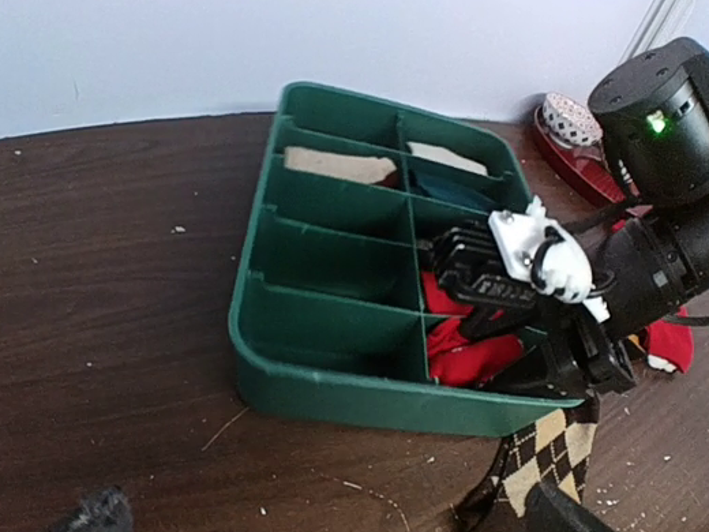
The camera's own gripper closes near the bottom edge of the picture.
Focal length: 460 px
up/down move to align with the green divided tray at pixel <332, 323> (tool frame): down 0.06 metres
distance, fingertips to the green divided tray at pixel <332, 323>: 0.21 metres
